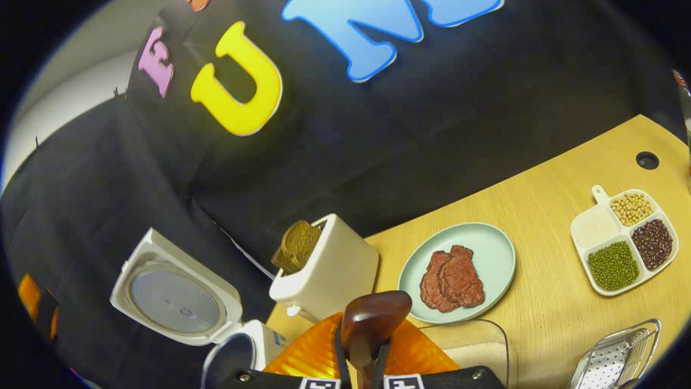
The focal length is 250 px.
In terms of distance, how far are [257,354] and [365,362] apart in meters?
0.255

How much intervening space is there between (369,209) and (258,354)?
42.2 centimetres

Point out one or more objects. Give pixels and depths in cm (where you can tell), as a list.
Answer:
- white rice cooker [229, 356]: 28.3 cm
- white toaster [327, 269]: 38.3 cm
- dark wooden spoon [375, 313]: 8.3 cm
- clear rice container [478, 348]
- metal mesh holder [610, 367]
- wooden table [553, 310]

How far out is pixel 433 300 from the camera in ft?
1.049

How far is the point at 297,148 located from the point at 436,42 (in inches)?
15.00

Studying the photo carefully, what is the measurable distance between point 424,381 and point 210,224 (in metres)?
0.861

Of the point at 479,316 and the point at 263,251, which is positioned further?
the point at 263,251

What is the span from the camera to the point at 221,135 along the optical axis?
1.925 feet

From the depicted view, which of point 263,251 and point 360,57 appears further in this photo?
point 263,251

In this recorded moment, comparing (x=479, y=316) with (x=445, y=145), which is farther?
(x=445, y=145)

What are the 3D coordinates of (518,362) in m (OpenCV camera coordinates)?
(0.201, 0.221, 0.160)

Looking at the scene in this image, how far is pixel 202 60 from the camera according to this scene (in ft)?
1.583

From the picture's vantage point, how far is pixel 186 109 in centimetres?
57.6

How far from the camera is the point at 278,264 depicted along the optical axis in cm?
40.4

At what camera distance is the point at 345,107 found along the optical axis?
44.2cm

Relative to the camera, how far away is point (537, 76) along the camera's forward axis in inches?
10.13

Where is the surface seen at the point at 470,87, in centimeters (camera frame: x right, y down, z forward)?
(20.2, -20.5, 32.6)

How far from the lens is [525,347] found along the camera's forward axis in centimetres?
16.9
